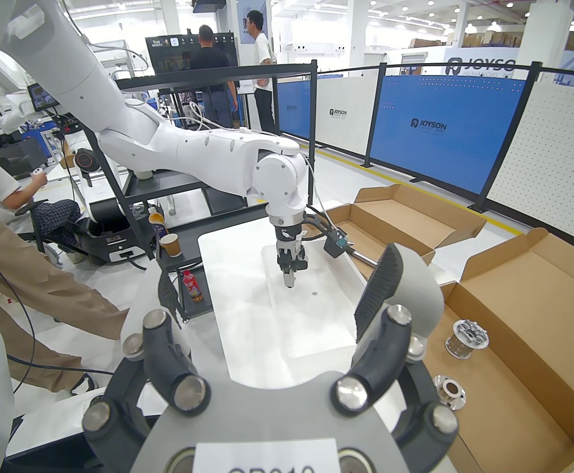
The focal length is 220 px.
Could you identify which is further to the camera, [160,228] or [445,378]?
[160,228]

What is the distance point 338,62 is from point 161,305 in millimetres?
5479

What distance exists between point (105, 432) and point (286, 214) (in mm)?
361

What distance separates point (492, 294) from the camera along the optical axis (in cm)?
39.9

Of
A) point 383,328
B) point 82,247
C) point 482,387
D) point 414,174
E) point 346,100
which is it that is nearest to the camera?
point 383,328

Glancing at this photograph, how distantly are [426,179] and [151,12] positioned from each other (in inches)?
194.73

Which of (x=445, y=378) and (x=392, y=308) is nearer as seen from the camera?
(x=392, y=308)

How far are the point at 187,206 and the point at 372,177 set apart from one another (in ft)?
7.444

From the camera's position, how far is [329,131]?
346.0 centimetres

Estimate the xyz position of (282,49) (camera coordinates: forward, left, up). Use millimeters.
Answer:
(4012, -74, 3518)

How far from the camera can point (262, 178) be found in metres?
0.367

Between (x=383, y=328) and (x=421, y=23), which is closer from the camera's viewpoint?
(x=383, y=328)

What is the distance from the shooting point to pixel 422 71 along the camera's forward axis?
2.110 metres

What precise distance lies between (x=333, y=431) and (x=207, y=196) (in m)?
2.379

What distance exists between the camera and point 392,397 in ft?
1.097

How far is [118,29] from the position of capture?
326.2 centimetres

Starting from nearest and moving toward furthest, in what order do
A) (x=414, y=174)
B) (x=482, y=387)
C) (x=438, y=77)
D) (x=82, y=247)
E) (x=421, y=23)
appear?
(x=482, y=387) → (x=82, y=247) → (x=438, y=77) → (x=414, y=174) → (x=421, y=23)

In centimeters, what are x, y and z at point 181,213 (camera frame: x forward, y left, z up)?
(231.2, 104.4, 18.6)

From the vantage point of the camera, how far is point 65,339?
1.151 meters

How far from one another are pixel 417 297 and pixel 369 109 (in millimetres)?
3208

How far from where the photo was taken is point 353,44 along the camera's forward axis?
12.239 feet

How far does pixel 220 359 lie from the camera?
1.075 meters

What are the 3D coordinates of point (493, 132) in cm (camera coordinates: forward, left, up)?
(161.5, -175.3, 81.4)
